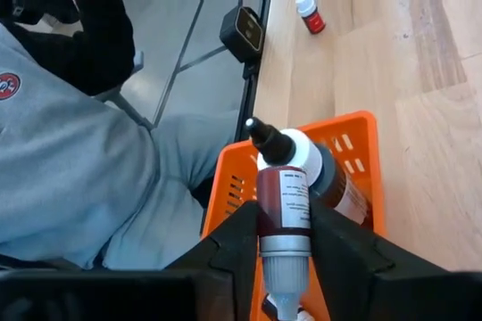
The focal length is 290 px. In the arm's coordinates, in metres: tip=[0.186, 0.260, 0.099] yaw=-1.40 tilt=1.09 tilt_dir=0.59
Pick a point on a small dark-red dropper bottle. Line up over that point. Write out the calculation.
Small dark-red dropper bottle: at (284, 201)
Spot straight below the gripper: (280, 211)
Offset right in the image ≈ 0.010 m
Offset up in the image ≈ -0.003 m
Image right, in the arm's axes = (cos(yaw), sin(yaw)) = (cos(-1.40), sin(-1.40)) = (0.170, -0.985)
Image up, in the arm's axes = (-sin(yaw), cos(yaw)) = (0.985, 0.170)
Move = offset right × image right + offset up × image up = 0.010 × (0.170, -0.985) + (-0.003) × (0.985, 0.170) = (-0.001, -0.010) m
New position = tip + move = (0.186, 0.260) + (-0.001, -0.010) = (0.185, 0.250) m
Length of the move = √((-0.001)² + (-0.010)²) = 0.010 m
Lined up to begin with (within 0.02 m)? 0.010 < 0.02, so yes
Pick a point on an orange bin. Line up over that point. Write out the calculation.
Orange bin: at (358, 134)
Spot straight below the gripper: (280, 211)
Offset right in the image ≈ 0.021 m
Offset up in the image ≈ 0.065 m
Image right, in the arm's axes = (cos(yaw), sin(yaw)) = (cos(-1.40), sin(-1.40)) = (0.170, -0.985)
Image up, in the arm's axes = (-sin(yaw), cos(yaw)) = (0.985, 0.170)
Move = offset right × image right + offset up × image up = 0.021 × (0.170, -0.985) + 0.065 × (0.985, 0.170) = (0.068, -0.010) m
New position = tip + move = (0.186, 0.260) + (0.068, -0.010) = (0.254, 0.250) m
Length of the move = √(0.068² + (-0.010)²) = 0.069 m
Lined up to begin with (within 0.02 m)? 0.069 ≥ 0.02, so no
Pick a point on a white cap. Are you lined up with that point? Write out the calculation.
White cap: at (285, 267)
Spot straight below the gripper: (280, 211)
Offset right in the image ≈ 0.005 m
Offset up in the image ≈ -0.022 m
Image right, in the arm's axes = (cos(yaw), sin(yaw)) = (cos(-1.40), sin(-1.40)) = (0.170, -0.985)
Image up, in the arm's axes = (-sin(yaw), cos(yaw)) = (0.985, 0.170)
Move = offset right × image right + offset up × image up = 0.005 × (0.170, -0.985) + (-0.022) × (0.985, 0.170) = (-0.021, -0.009) m
New position = tip + move = (0.186, 0.260) + (-0.021, -0.009) = (0.165, 0.251) m
Length of the move = √((-0.021)² + (-0.009)²) = 0.023 m
Lined up (within 0.02 m)? 0.023 ≥ 0.02, so no
